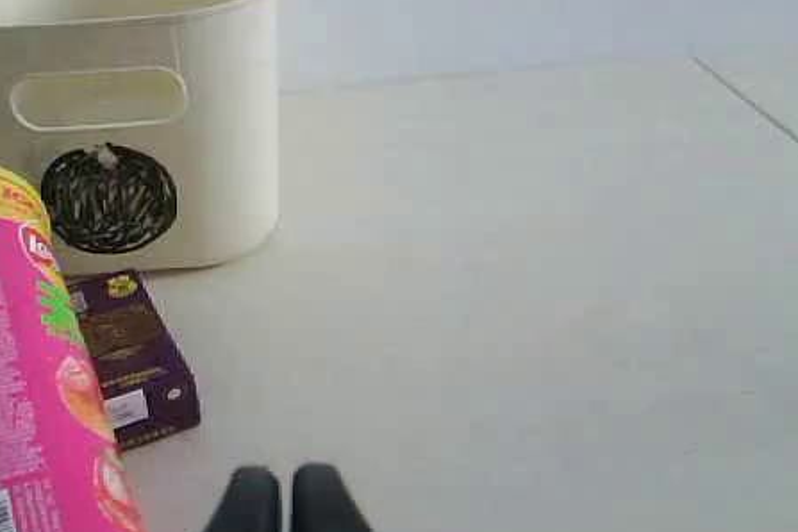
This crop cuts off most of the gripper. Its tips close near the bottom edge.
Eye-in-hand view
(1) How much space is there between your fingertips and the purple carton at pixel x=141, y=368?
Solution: Distance is 25.8cm.
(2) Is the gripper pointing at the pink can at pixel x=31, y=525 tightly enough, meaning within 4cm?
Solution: nope
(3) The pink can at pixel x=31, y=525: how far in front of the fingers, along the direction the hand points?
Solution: I'd say 10.8cm.
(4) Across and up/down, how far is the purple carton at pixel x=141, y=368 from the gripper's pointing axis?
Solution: Move the gripper 6.1cm left and 8.8cm down.
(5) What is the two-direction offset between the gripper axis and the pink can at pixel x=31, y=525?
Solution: It's 7.1cm left and 7.6cm down.
